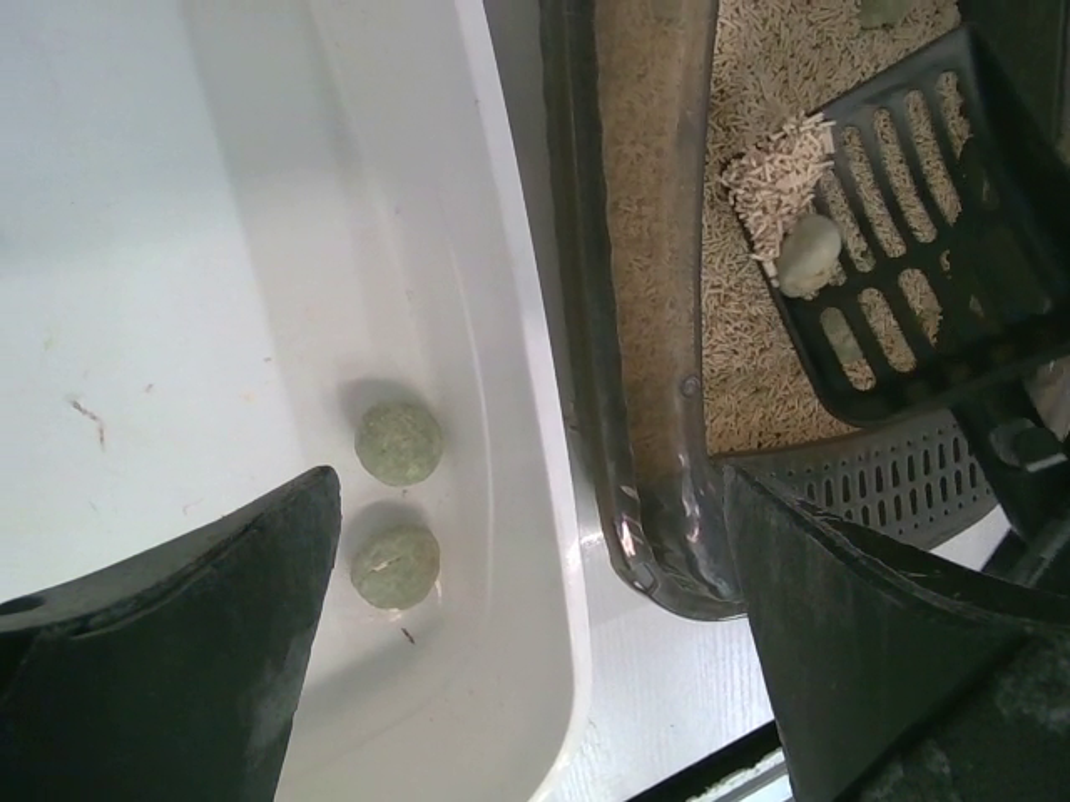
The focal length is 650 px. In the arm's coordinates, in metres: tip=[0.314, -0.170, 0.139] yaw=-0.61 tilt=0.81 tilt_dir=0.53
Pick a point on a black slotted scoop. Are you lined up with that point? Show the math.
Black slotted scoop: at (990, 254)
Spot straight below the gripper: (419, 411)
Gap right in the image ≈ 0.176 m
Gap up in the image ≈ 0.055 m
Image right, in the arm's axes = (cos(yaw), sin(yaw)) = (cos(-0.61), sin(-0.61)) = (0.820, -0.573)
Image up, in the arm's axes = (-sin(yaw), cos(yaw)) = (0.573, 0.820)
Move = gap right × image right + gap up × image up = 0.176 × (0.820, -0.573) + 0.055 × (0.573, 0.820) = (0.176, -0.056) m
Target = tip + move = (0.314, -0.170) + (0.176, -0.056) = (0.490, -0.226) m
Length of the move = √(0.176² + (-0.056)²) = 0.185 m
Lined up (within 0.02 m)? 0.185 ≥ 0.02, so no
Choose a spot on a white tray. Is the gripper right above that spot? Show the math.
White tray: at (264, 238)
Spot straight below the gripper: (419, 411)
Gap right in the image ≈ -0.051 m
Gap up in the image ≈ 0.064 m
Image right, in the arm's axes = (cos(yaw), sin(yaw)) = (cos(-0.61), sin(-0.61)) = (0.820, -0.573)
Image up, in the arm's axes = (-sin(yaw), cos(yaw)) = (0.573, 0.820)
Move = gap right × image right + gap up × image up = -0.051 × (0.820, -0.573) + 0.064 × (0.573, 0.820) = (-0.005, 0.082) m
Target = tip + move = (0.314, -0.170) + (-0.005, 0.082) = (0.309, -0.088) m
Length of the move = √((-0.005)² + 0.082²) = 0.082 m
Lined up (within 0.02 m)? 0.082 ≥ 0.02, so no
